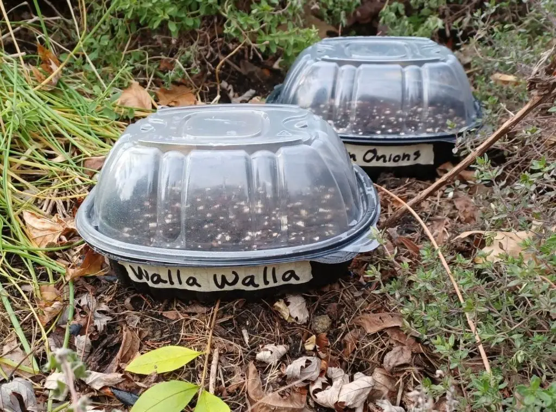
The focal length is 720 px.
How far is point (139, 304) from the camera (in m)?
0.593
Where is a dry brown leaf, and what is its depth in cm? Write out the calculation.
Position in the image: (271, 398)
Edges: (247, 385), (302, 410)
Apparent span = √((302 − 247)² + (410 − 385)²) = 60 px
True span ≈ 4.4 cm
Depth = focal length × true span ÷ apparent span = 720 × 4.4 ÷ 60 = 52.8 cm
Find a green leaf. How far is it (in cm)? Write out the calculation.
Position in the image: (162, 360)
Edges: (125, 368), (200, 352)
Apparent span = √((200 − 125)² + (368 − 352)²) = 77 px
True span ≈ 5.5 cm
Depth = focal length × true span ÷ apparent span = 720 × 5.5 ÷ 77 = 51.4 cm
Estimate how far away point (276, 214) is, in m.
0.549
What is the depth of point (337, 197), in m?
0.565
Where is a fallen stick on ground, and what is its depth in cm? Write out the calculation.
Position in the image: (448, 271)
Edges: (376, 184), (490, 371)
Apparent span = √((490 − 376)² + (371 − 184)²) = 219 px
True span ≈ 15.5 cm
Depth = focal length × true span ÷ apparent span = 720 × 15.5 ÷ 219 = 51.0 cm
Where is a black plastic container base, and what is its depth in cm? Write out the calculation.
Position in the image: (163, 294)
Edges: (124, 284), (348, 274)
Apparent span = √((348 − 124)² + (284 − 274)²) = 224 px
True span ≈ 18.0 cm
Depth = focal length × true span ÷ apparent span = 720 × 18.0 ÷ 224 = 57.9 cm
